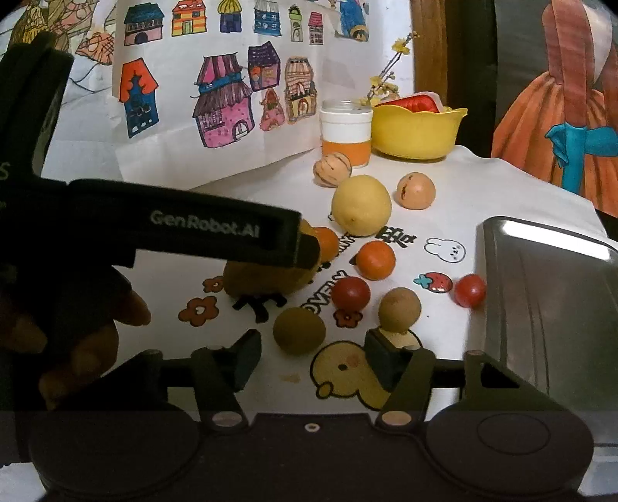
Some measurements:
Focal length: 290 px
| point (464, 73) depth estimate | 58.0 centimeters |
| estimated depth of point (533, 156) | 59.3 centimeters |
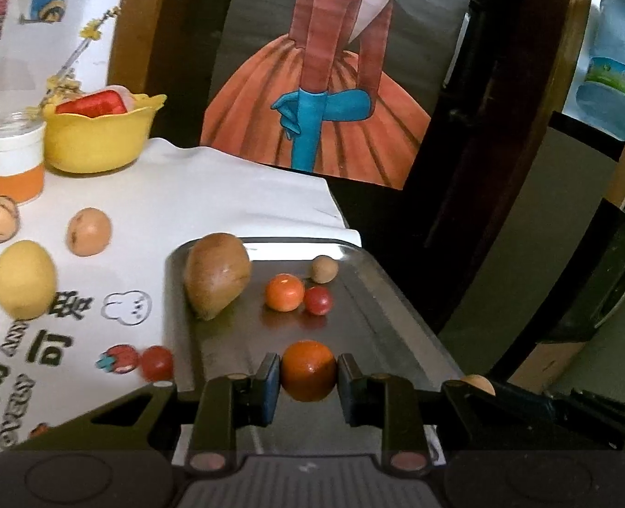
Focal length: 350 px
| point (31, 311) depth estimate | 18.0 centimeters |
| estimated depth of point (51, 305) | 21.2 centimeters |
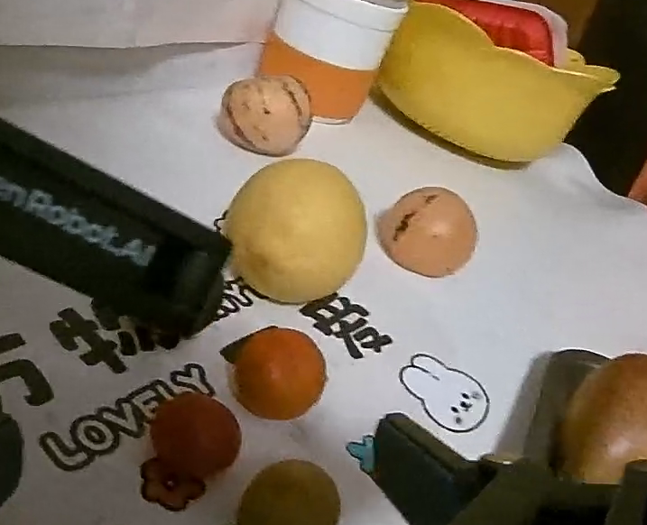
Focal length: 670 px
| point (52, 41) depth estimate | 31.0 centimeters |
| estimated depth of point (596, 340) | 35.8 centimeters |
